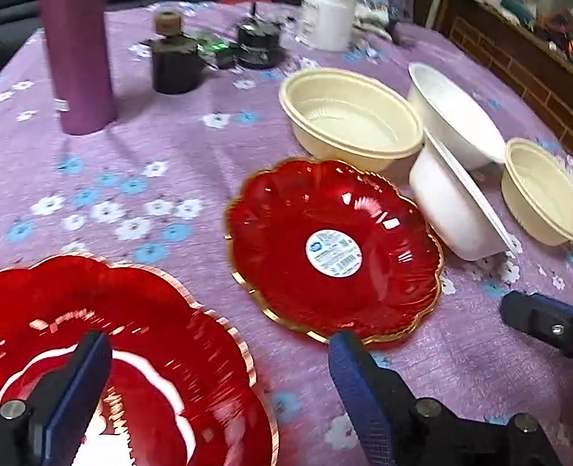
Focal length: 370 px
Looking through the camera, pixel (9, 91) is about 0.344 m away.
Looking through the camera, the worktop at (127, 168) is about 0.297 m away.
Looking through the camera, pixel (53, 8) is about 0.220 m away.
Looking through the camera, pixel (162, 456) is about 0.163 m away.
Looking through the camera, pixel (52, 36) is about 0.238 m away.
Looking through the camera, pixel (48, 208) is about 0.253 m away.
